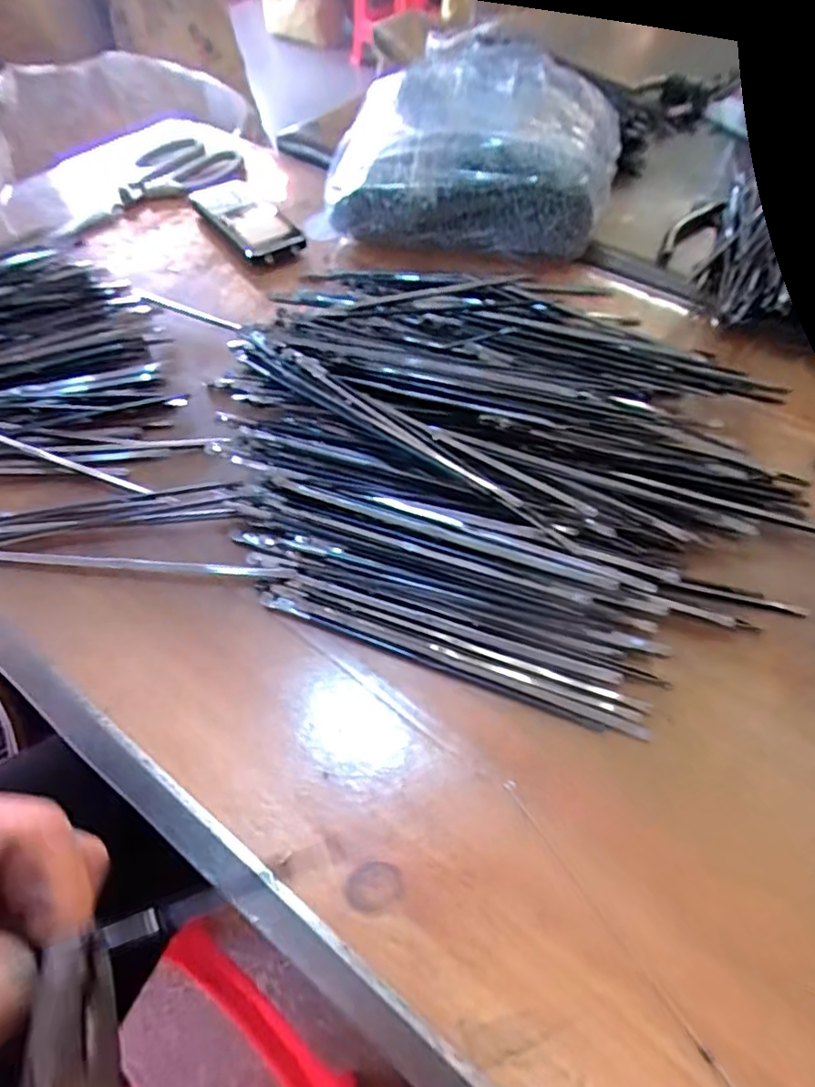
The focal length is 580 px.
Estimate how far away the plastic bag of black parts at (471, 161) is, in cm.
50.0
